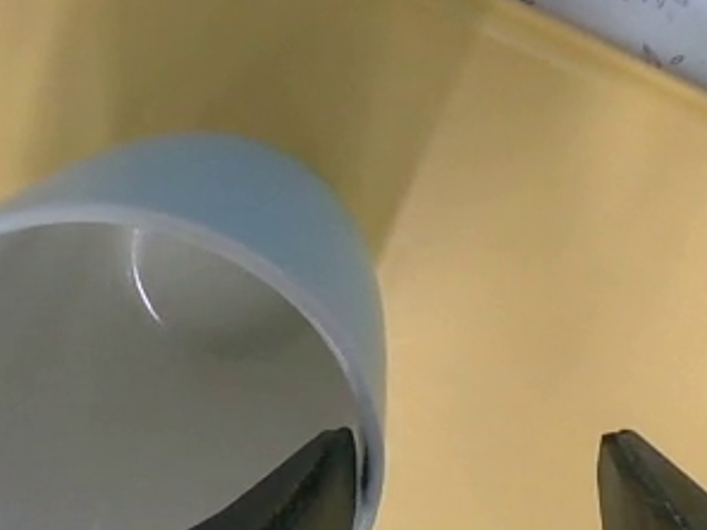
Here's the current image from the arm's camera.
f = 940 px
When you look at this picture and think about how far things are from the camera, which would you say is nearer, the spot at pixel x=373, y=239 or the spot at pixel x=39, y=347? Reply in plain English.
The nearer one is the spot at pixel x=39, y=347.

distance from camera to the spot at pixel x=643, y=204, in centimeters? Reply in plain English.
I'd say 23.2 cm.

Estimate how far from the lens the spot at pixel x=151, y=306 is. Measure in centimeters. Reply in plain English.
About 24.2 cm from the camera.

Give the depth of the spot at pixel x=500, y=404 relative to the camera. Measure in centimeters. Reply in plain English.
Estimated at 25.2 cm.

